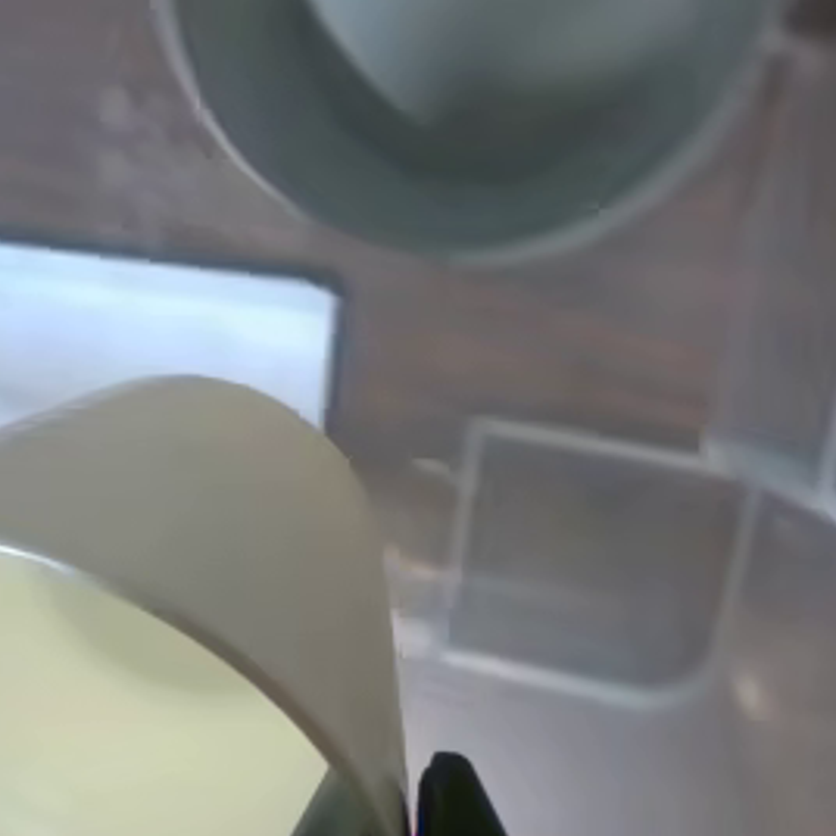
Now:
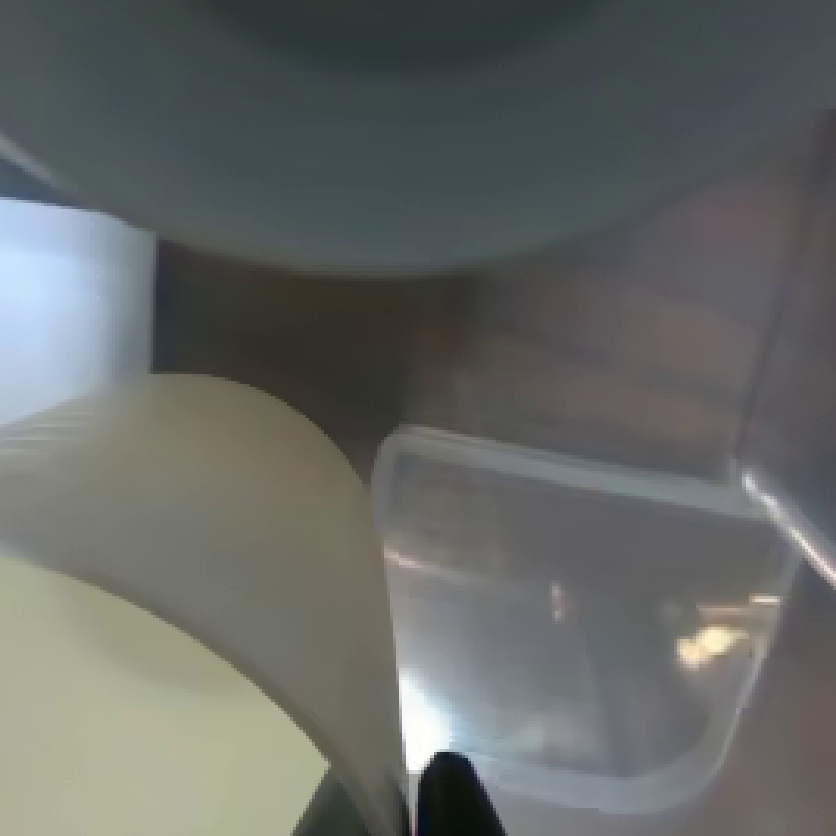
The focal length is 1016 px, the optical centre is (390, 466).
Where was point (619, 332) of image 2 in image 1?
[621, 352]
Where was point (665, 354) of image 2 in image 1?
[652, 365]
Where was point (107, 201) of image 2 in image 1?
[334, 228]
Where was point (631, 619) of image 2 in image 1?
[643, 554]
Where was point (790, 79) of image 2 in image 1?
[658, 164]
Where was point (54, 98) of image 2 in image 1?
[307, 189]
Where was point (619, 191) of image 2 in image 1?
[578, 218]
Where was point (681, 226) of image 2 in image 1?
[655, 284]
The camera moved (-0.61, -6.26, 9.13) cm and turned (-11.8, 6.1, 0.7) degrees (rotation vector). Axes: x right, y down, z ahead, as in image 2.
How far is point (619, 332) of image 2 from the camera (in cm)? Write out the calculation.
Same point in image 1: (621, 352)
Lens distortion: small
With the camera's turn undone = (621, 352) rotated by (11.8, -6.1, -0.7) degrees = (514, 134)
Parallax in y = 134 - 332 = -198 px
Pixels from centre = 134 - 466 = -332 px
Depth = (focal length × move down - pixels from centre × move ahead) / parallax = (1016 × (-6.26) - (-332) × 9.13) / (-198) = (-6360.16 - (-3031.16)) / (-198) = -3329 / (-198) = 16.8 cm
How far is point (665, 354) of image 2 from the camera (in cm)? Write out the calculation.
Same point in image 1: (652, 365)
Lens distortion: small
With the camera's turn undone = (652, 365) rotated by (11.8, -6.1, -0.7) degrees = (545, 148)
Parallax in y = 148 - 354 = -206 px
Pixels from centre = 148 - 466 = -318 px
Depth = (focal length × move down - pixels from centre × move ahead) / parallax = (1016 × (-6.26) - (-318) × 9.13) / (-206) = (-6360.16 - (-2903.34)) / (-206) = -3456.82 / (-206) = 16.8 cm
